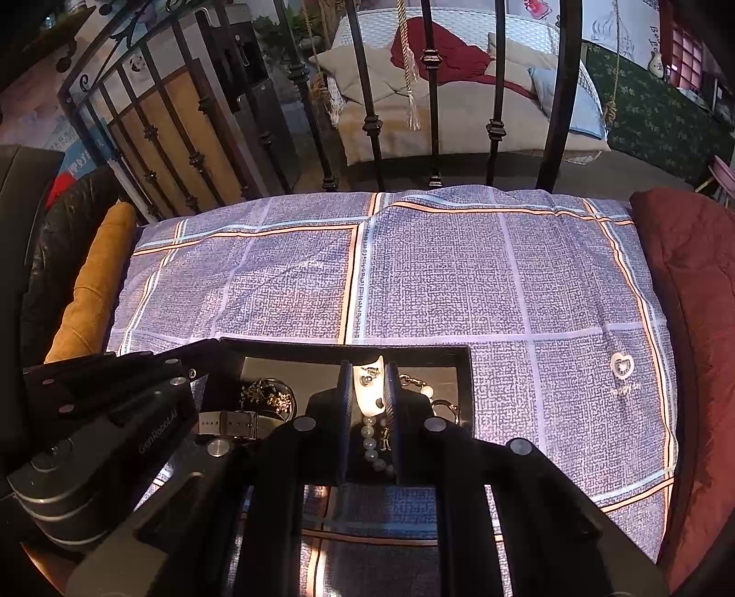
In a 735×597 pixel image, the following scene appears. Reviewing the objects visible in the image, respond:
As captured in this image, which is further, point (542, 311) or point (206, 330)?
point (206, 330)

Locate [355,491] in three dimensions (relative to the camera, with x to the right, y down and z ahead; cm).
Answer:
(-0.8, 14.2, 17.2)

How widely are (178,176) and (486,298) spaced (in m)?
0.808

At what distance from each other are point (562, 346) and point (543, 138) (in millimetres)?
906

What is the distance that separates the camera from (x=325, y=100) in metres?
0.839

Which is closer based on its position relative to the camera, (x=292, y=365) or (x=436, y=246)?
(x=292, y=365)

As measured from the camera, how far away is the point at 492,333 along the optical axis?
22.3cm

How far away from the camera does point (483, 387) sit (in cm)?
20.2

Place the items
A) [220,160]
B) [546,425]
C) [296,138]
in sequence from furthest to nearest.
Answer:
1. [296,138]
2. [220,160]
3. [546,425]

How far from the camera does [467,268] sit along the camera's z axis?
0.262 m

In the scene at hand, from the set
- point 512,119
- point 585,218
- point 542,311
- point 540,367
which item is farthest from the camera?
point 512,119

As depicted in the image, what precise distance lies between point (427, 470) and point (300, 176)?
4.704 feet

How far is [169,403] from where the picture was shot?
2.90 inches

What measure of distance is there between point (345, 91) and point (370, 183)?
0.409 m

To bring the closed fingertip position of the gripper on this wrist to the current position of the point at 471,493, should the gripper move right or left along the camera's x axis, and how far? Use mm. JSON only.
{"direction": "right", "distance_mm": 24}

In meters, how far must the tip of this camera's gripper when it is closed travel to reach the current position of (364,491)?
0.114

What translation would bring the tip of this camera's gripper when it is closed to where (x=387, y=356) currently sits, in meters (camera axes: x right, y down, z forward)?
(0.014, 0.007, 0.075)

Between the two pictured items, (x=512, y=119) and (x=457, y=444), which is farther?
(x=512, y=119)

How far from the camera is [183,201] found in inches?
27.37

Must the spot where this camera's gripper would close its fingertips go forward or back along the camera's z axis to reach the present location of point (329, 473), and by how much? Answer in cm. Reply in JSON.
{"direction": "back", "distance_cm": 6.1}

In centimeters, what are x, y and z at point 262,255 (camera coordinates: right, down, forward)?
(-12.2, -4.9, 31.5)

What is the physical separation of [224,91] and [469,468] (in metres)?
1.124

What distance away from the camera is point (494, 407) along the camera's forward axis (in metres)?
0.190

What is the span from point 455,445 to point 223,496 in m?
0.065

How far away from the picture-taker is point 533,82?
78.5 cm

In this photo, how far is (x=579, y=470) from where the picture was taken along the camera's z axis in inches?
5.58

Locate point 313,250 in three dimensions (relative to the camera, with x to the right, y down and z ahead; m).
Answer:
(-0.059, -0.051, 0.308)
